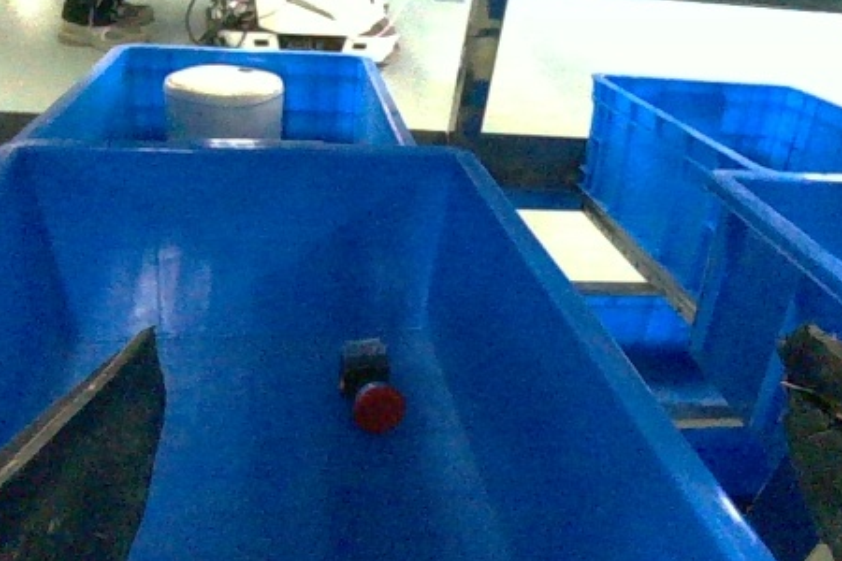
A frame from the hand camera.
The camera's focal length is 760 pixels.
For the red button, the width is 3.7 centimetres.
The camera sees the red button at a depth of 53.4 centimetres.
